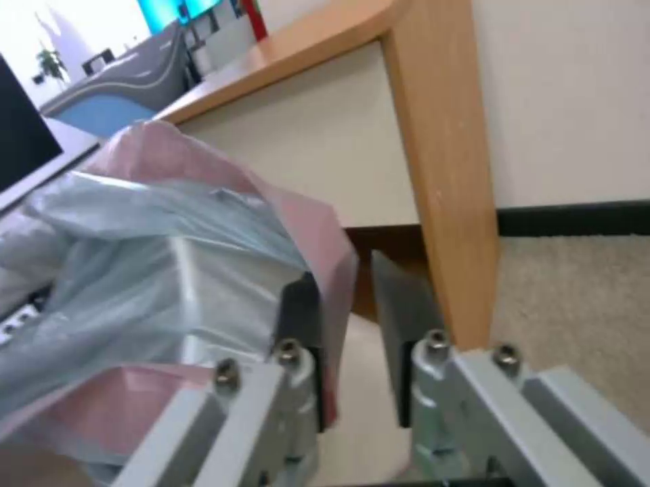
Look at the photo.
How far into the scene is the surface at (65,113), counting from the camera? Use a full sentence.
Seen from the camera, the surface at (65,113) lies at a depth of 371.6 centimetres.
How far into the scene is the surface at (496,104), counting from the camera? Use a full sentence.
Seen from the camera, the surface at (496,104) lies at a depth of 59.9 centimetres.
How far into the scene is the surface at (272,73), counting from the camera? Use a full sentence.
Seen from the camera, the surface at (272,73) lies at a depth of 33.2 centimetres.
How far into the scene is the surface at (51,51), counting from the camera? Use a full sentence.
Seen from the camera, the surface at (51,51) lies at a depth of 369.8 centimetres.
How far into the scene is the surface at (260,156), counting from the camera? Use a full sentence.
Seen from the camera, the surface at (260,156) lies at a depth of 43.5 centimetres.
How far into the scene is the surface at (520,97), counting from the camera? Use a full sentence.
Seen from the camera, the surface at (520,97) lies at a depth of 57.7 centimetres.
